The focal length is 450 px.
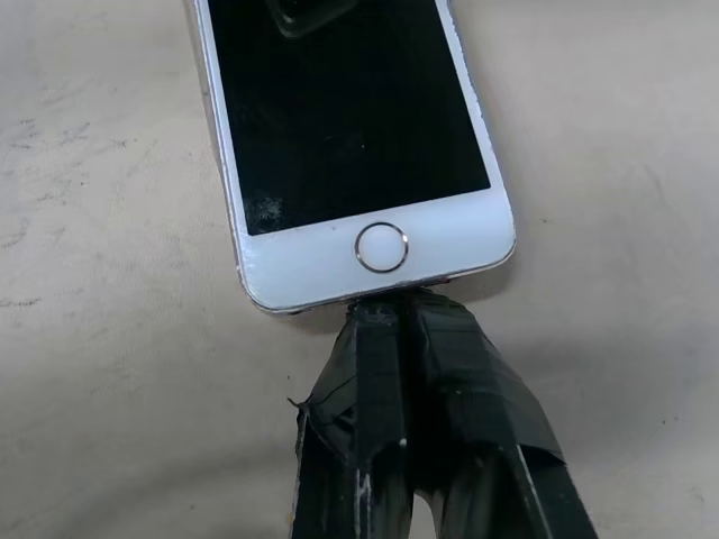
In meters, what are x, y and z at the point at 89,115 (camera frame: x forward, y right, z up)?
(0.102, -0.062, 0.036)

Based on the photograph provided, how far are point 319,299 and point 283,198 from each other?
0.073ft

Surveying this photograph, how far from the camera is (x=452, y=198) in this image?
9.3 centimetres

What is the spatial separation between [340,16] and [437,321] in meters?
0.07

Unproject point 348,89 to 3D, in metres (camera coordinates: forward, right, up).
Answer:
(0.096, -0.001, 0.039)

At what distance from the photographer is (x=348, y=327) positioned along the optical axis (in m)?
0.08

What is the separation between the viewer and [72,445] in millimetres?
90

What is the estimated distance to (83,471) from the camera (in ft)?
0.29

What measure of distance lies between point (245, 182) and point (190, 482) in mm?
63

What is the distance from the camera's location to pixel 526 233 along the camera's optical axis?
0.341 ft

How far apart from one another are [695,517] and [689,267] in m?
0.06

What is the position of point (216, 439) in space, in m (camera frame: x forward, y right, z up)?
(0.092, -0.029, -0.036)

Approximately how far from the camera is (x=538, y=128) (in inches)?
4.21

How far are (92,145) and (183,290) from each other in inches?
1.60

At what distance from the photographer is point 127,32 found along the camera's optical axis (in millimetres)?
106

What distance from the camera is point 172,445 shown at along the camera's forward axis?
9.1 centimetres

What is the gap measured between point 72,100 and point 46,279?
0.139ft

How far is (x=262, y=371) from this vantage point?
9.4cm
